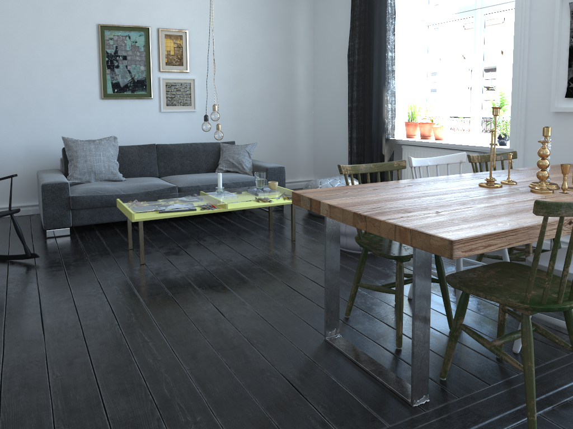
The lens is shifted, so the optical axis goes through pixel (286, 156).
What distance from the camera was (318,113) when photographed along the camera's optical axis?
6.66m

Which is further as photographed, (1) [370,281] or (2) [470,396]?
(1) [370,281]

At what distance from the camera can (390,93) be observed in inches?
202

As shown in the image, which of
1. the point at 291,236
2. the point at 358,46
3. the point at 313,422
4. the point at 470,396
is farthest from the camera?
the point at 358,46

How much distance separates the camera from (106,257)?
3703 mm

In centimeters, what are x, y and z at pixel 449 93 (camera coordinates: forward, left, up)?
(525, -174, 67)

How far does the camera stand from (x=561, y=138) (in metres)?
3.69

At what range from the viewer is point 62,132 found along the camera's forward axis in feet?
17.4

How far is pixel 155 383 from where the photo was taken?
6.63 ft

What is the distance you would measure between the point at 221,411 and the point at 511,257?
75.5 inches

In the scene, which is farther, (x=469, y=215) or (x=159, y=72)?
(x=159, y=72)

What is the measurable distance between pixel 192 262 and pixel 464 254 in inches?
95.8

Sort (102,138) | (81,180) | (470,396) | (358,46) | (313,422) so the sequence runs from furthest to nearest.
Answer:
(358,46)
(102,138)
(81,180)
(470,396)
(313,422)

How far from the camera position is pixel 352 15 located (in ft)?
18.5

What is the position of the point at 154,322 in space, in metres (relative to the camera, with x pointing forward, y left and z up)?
(2.59, 0.70, -0.88)

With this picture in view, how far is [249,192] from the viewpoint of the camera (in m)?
11.4

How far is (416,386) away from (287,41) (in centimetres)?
523

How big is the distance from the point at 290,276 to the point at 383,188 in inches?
44.2

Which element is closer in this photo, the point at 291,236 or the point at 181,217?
the point at 291,236

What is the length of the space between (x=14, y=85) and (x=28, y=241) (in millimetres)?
1790

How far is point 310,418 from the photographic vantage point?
70.4 inches

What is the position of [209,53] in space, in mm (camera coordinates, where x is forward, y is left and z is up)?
(5995, 936, 1249)

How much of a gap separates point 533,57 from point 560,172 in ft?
4.09
